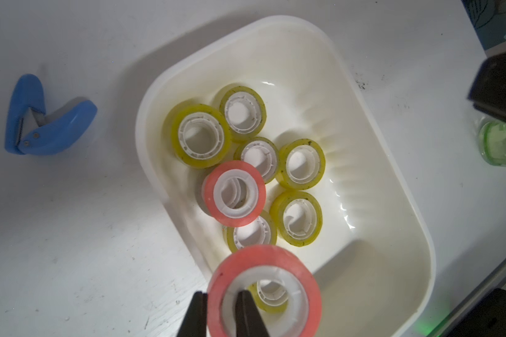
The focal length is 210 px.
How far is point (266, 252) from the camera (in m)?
0.09
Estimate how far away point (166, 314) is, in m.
0.20
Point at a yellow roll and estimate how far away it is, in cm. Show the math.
Position in the image: (301, 178)
Edges: (279, 161), (325, 167)
Apparent span = √((325 − 279)² + (167 − 161)²) = 46 px
Physical span ≈ 4.6 cm
Depth = focal length × physical span ÷ apparent span = 210 × 4.6 ÷ 46 = 21.0 cm
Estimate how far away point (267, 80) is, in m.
0.20
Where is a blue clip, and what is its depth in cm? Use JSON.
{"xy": [54, 136], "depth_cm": 16.3}
